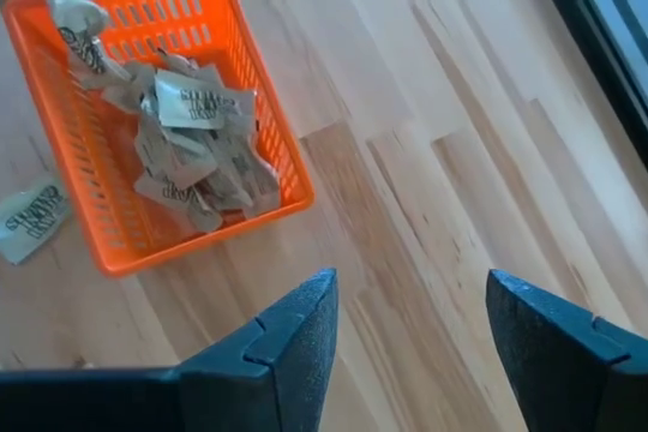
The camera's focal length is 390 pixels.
Query: If the stray packet at (29,215) were moved farther out on its current side of the gripper, which way would it go in the image, left or right?
Result: Left
Query: Which side of the photo is the orange bin at (138,238) not on, right or left?
Result: Right
